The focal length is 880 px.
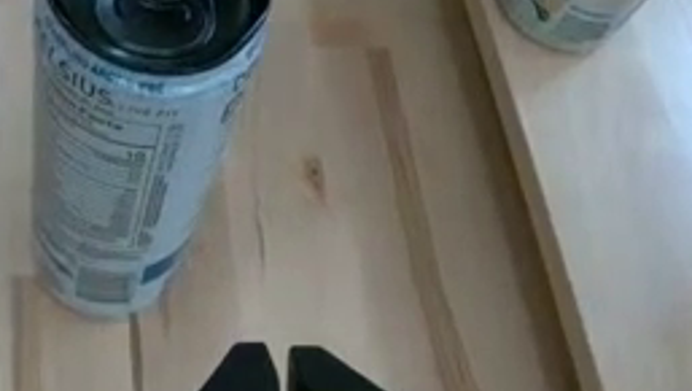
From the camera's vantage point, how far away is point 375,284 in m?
0.364

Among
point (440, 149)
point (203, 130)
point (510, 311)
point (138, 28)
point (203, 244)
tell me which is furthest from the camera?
point (440, 149)

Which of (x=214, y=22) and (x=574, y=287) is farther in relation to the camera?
(x=574, y=287)

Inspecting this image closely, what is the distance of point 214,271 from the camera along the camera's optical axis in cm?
34.4

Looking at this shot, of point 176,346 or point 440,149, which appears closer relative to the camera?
point 176,346

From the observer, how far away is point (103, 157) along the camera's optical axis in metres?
0.222

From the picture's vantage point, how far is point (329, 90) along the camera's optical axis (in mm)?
405

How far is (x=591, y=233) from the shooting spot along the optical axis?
1.157ft

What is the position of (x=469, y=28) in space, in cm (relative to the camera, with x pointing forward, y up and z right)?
(44.9, 8.2, 5.9)

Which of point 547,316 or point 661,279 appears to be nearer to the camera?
point 661,279

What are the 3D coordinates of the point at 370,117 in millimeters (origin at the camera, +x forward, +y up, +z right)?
(404, 35, 9)

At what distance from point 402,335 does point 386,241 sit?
0.042 metres

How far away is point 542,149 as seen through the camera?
1.199 ft

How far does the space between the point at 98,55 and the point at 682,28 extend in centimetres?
31.2

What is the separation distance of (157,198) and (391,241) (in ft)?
0.505

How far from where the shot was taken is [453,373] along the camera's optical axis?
0.356m

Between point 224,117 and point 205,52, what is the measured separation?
1.04 inches

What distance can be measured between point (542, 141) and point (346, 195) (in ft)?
0.269

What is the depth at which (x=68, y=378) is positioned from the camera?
30.5 cm

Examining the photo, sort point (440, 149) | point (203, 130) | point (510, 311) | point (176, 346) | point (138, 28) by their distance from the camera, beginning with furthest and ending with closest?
point (440, 149) → point (510, 311) → point (176, 346) → point (203, 130) → point (138, 28)

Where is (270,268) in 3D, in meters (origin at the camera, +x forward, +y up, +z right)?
(0.352, -0.029, -0.031)

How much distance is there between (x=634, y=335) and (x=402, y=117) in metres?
0.139

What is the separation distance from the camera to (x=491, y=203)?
0.402m
